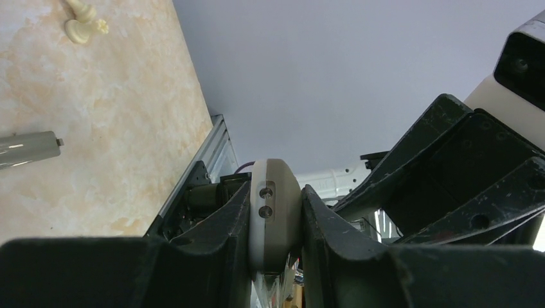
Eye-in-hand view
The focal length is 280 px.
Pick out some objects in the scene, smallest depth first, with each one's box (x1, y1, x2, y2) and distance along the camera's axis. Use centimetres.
1. gray cylindrical object: [0, 132, 64, 169]; 22.7 cm
2. cream chess piece: [65, 19, 109, 44]; 30.2 cm

